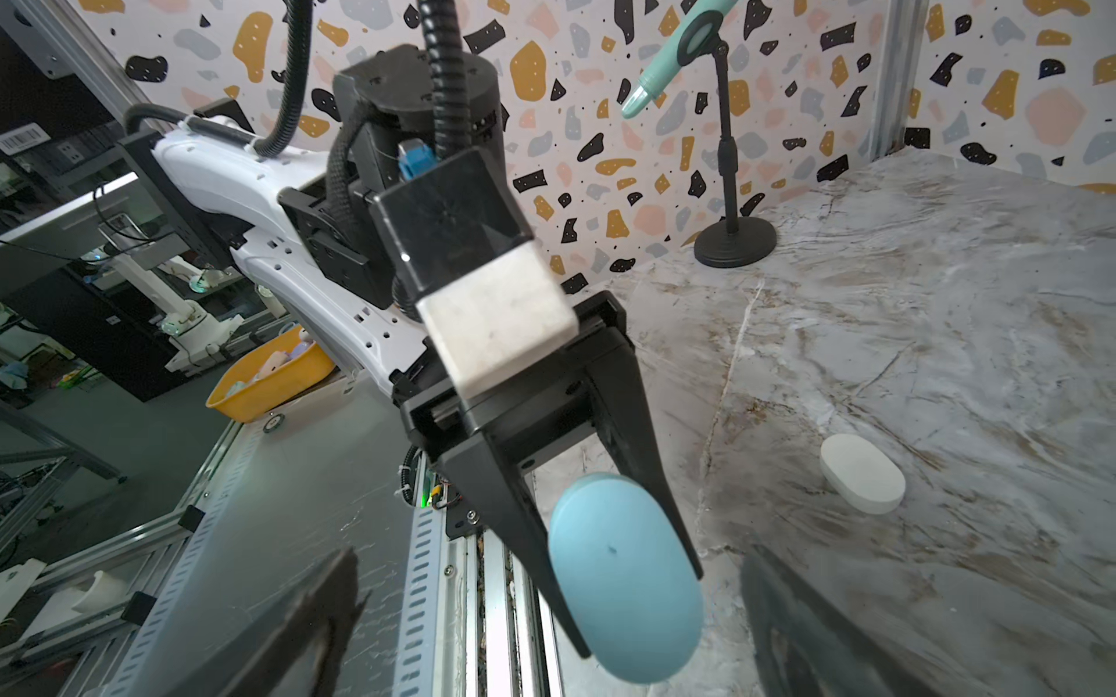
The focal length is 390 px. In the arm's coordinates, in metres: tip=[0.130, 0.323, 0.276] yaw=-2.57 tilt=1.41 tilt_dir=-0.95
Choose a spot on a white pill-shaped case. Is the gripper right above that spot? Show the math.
White pill-shaped case: at (862, 473)
Going straight down, the gripper lands at: (594, 635)
Gap right in the image ≈ 0.179 m
Gap up in the image ≈ 0.144 m
Image right, in the arm's axes = (cos(yaw), sin(yaw)) = (cos(-2.57), sin(-2.57)) = (-0.841, -0.541)
Image up, in the arm's axes = (-sin(yaw), cos(yaw)) = (0.541, -0.841)
Move = gap right * image right + gap up * image up = 0.179 * (-0.841, -0.541) + 0.144 * (0.541, -0.841) = (-0.073, -0.218) m
Goal = tip + move = (0.130, 0.323) + (-0.073, -0.218) = (0.057, 0.105) m
Length of the move = sqrt((-0.073)^2 + (-0.218)^2) = 0.230 m
Lined up (within 0.02 m)? 0.230 >= 0.02, so no
